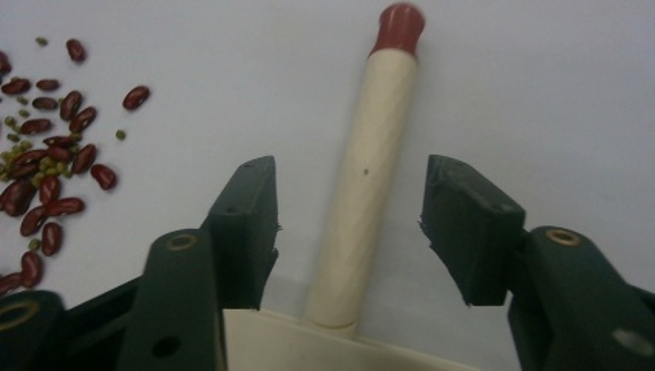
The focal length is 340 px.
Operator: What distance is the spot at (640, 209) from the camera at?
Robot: about 5.3 inches
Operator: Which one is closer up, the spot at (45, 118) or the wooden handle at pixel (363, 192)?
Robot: the wooden handle at pixel (363, 192)
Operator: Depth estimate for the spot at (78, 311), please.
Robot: about 2.4 inches
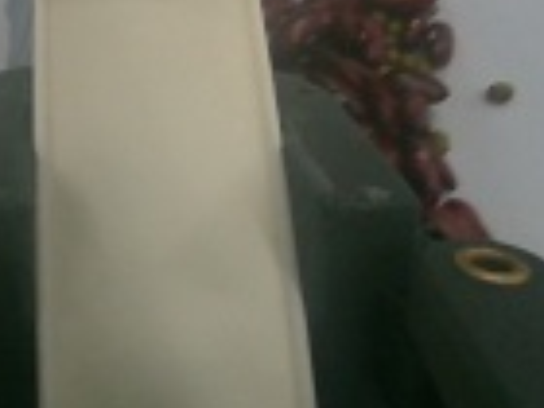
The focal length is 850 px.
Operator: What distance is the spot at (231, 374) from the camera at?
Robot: about 3.1 inches
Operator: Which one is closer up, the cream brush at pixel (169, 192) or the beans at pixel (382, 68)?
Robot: the cream brush
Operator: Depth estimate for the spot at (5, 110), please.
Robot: about 3.7 inches
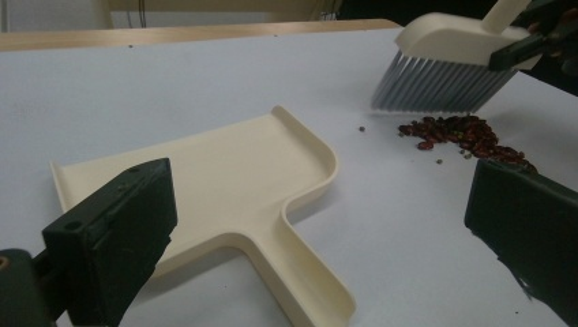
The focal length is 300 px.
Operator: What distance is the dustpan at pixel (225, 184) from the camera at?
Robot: about 8.2 inches
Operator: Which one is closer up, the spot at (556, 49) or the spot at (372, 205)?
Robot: the spot at (372, 205)
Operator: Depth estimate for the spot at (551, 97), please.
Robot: about 18.2 inches
